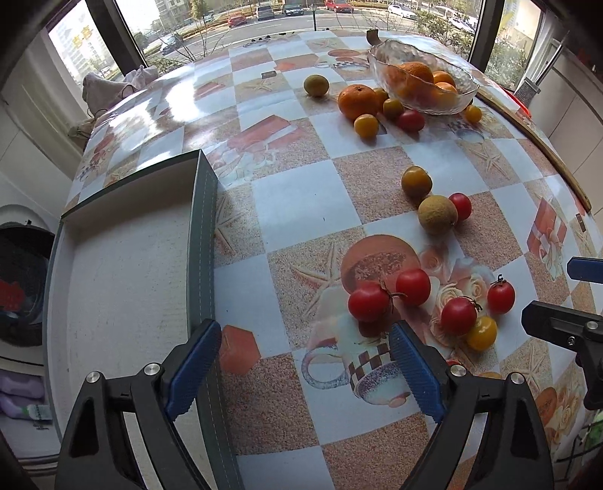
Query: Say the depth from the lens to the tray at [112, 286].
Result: I'd say 15.0 centimetres.
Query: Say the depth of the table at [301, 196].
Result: I'd say 16.4 centimetres.
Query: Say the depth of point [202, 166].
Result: I'd say 14.4 centimetres.
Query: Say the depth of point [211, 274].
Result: I'd say 14.2 centimetres.
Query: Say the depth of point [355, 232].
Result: I'd say 15.0 centimetres.
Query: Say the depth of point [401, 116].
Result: I'd say 17.2 centimetres.
